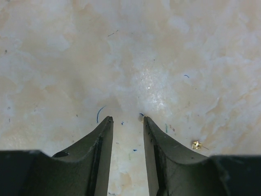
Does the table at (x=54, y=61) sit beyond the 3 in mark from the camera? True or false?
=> True.
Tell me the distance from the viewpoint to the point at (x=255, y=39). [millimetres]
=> Looks like 214 mm.
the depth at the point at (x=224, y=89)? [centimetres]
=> I'd estimate 21.5 cm.
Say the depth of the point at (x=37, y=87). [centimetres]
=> Approximately 17.5 cm.
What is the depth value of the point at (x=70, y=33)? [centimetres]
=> Depth: 17.4 cm.
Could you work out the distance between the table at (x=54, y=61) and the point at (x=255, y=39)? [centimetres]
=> Roughly 23.4 cm.
